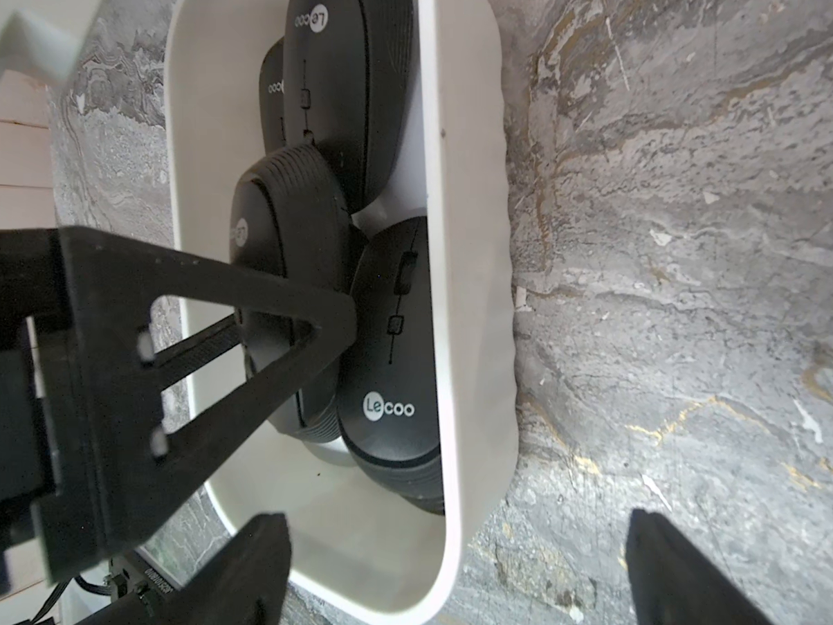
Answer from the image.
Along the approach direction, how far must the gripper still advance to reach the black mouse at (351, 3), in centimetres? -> Roughly 11.9 cm.
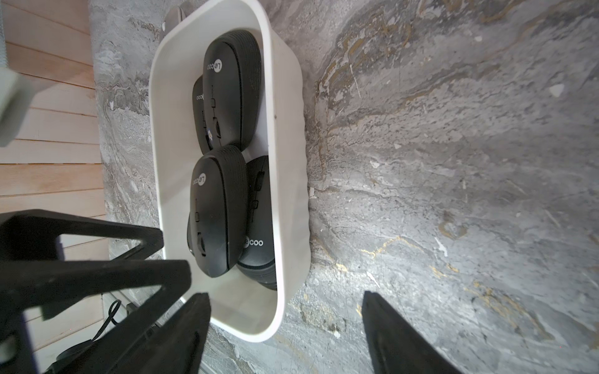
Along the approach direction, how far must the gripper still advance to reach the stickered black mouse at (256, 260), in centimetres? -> Roughly 5.5 cm.
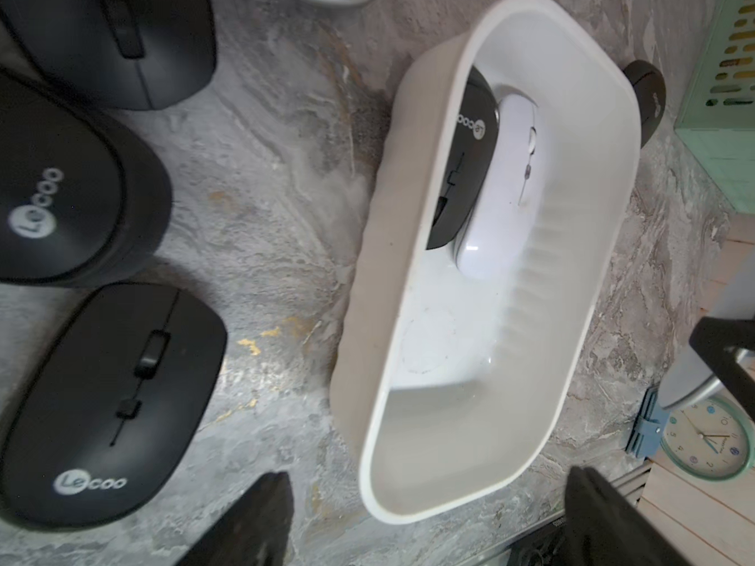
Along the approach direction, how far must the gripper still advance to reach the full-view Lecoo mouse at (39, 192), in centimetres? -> Roughly 4.4 cm.
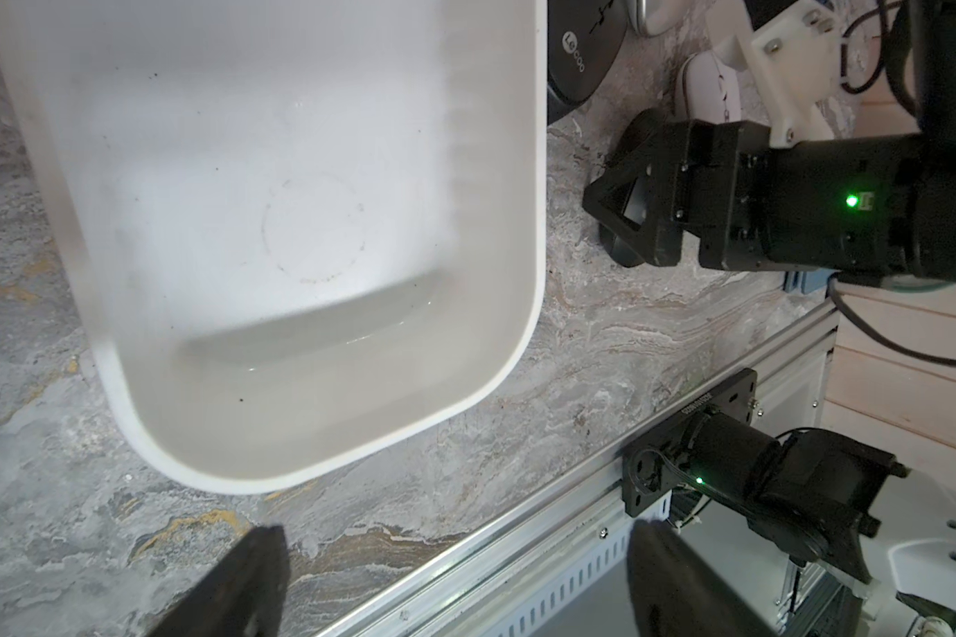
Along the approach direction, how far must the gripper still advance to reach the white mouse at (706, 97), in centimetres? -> Roughly 26.4 cm.
